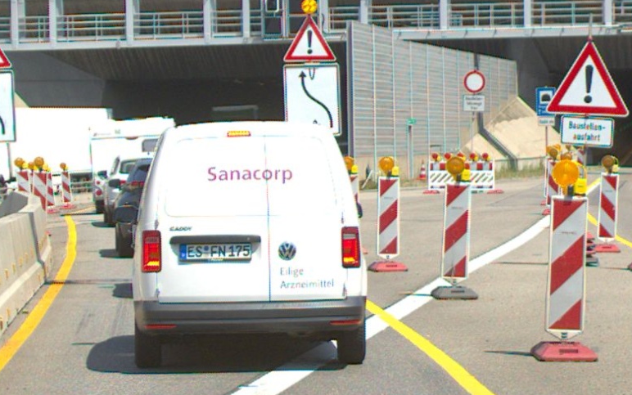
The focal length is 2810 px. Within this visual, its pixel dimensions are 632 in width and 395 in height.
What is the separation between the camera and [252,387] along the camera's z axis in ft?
62.8

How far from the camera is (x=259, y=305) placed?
20.0m

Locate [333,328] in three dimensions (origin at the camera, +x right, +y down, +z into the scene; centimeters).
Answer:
(13, 93, 2001)

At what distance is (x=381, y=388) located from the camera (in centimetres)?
1910

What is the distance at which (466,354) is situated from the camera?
72.4 feet

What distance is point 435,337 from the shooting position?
24.0 metres

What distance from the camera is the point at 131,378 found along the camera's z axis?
66.0 feet

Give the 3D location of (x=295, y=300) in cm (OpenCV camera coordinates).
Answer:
(-15, 73, 2006)

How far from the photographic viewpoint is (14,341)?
23.2 m

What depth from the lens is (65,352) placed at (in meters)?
23.2

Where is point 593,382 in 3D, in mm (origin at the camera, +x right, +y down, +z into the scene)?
(1908, 1269, 19302)

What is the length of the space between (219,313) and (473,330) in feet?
16.8

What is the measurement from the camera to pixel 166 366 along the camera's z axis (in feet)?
67.9
